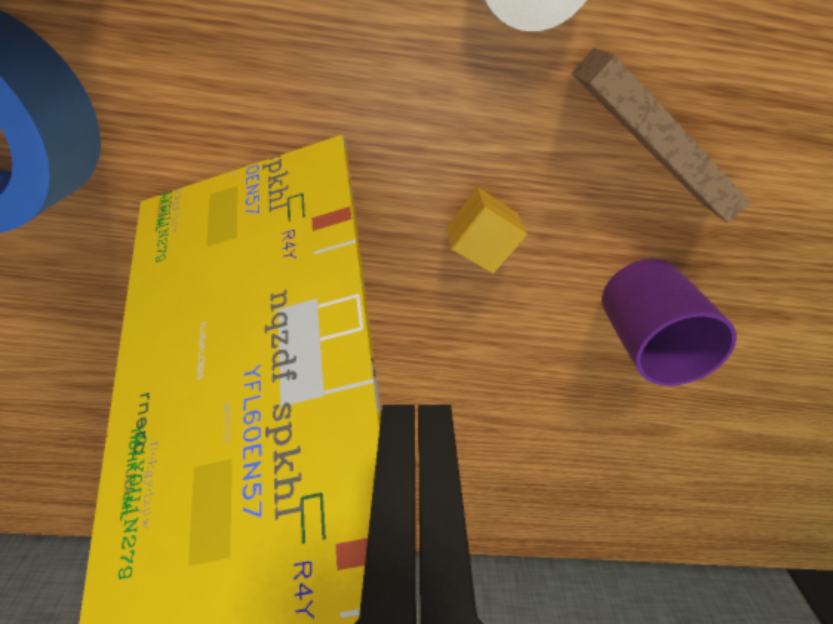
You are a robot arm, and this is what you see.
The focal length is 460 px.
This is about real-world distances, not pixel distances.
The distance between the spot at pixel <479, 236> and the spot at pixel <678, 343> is 17 cm.
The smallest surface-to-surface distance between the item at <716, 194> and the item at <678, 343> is 4 cm.
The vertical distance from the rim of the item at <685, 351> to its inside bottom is 6 cm.
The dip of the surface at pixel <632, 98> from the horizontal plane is 0°.
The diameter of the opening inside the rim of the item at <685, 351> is 6 cm.
